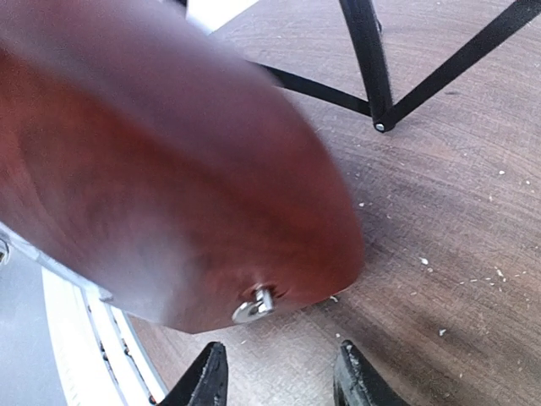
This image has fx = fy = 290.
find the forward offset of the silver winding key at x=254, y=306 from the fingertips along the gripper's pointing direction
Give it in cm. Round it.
Around 2 cm to go.
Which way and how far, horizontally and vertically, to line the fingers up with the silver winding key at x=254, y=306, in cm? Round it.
1 cm left and 1 cm up to line up with the silver winding key at x=254, y=306.
